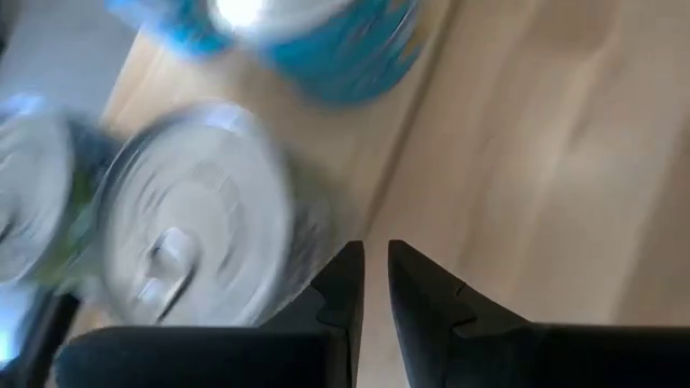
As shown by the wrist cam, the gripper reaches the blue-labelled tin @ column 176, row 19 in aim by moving up.
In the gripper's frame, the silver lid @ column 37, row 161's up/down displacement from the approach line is 1.9 cm up.
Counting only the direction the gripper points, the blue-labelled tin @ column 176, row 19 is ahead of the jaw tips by 10.1 cm.
